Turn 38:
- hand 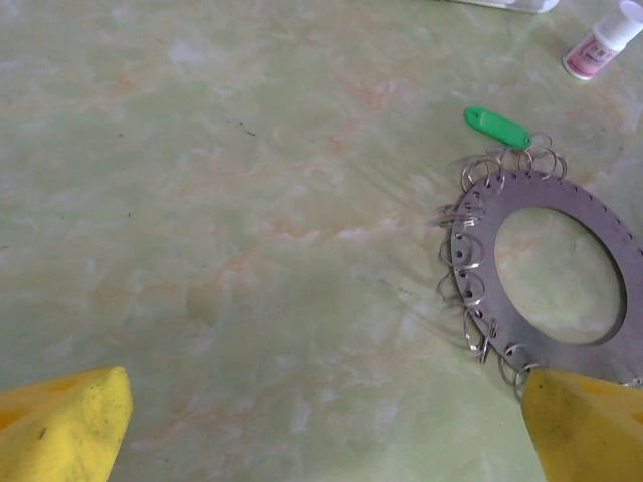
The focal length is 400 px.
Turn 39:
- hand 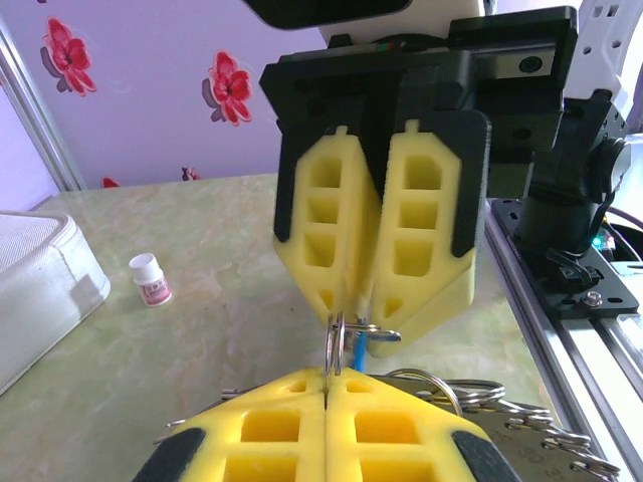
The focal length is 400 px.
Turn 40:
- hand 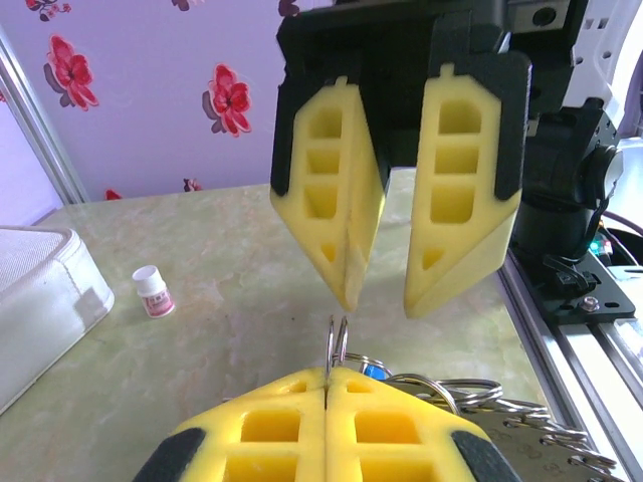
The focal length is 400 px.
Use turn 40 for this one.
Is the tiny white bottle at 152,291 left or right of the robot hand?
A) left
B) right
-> A) left
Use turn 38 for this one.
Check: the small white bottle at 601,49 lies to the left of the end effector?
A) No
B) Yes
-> A) No
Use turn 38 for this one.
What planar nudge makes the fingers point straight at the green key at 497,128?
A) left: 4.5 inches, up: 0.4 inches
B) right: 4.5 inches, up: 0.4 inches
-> B) right: 4.5 inches, up: 0.4 inches
